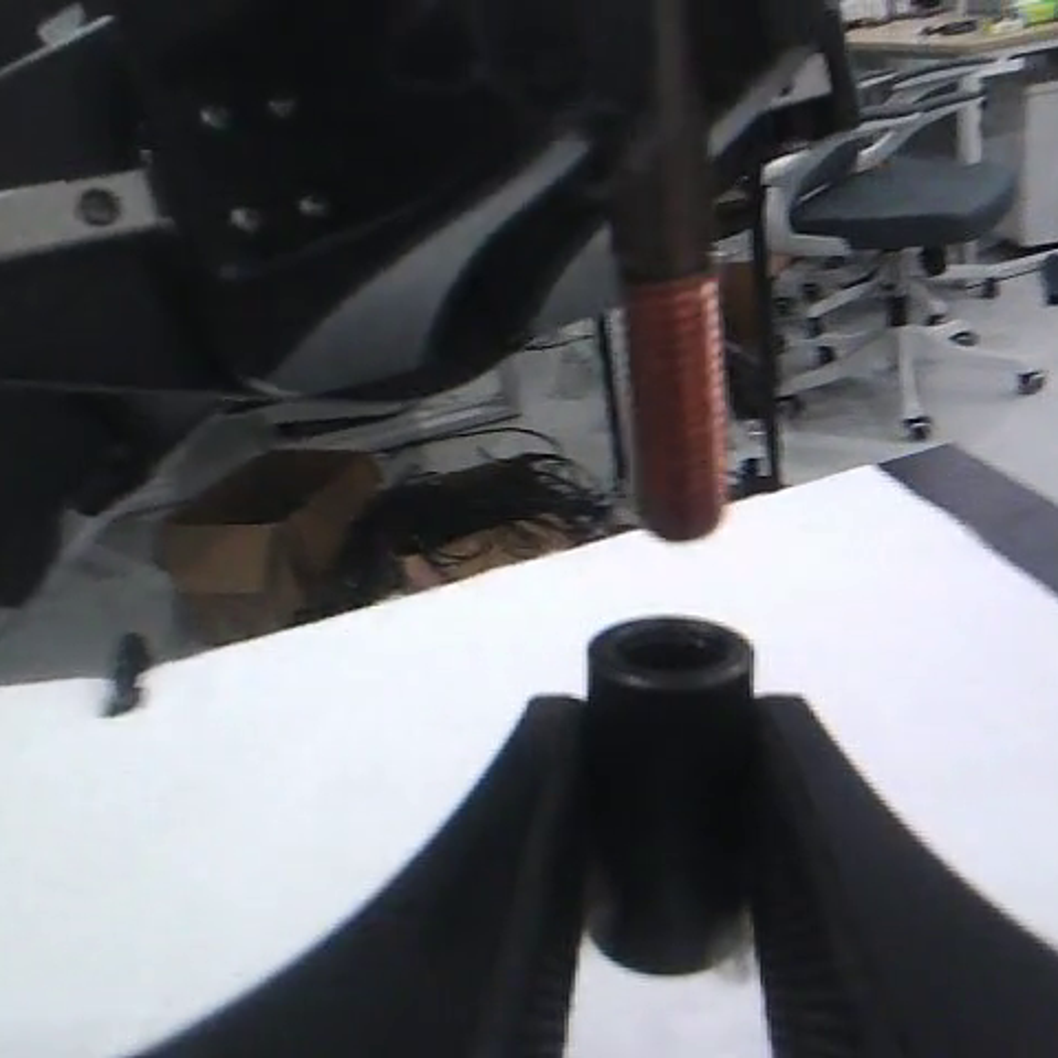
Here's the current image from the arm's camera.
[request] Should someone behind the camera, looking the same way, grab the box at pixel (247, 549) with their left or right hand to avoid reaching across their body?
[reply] left
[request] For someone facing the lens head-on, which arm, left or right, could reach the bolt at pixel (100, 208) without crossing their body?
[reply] right
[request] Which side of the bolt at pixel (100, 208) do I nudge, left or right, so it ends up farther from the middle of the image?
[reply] right
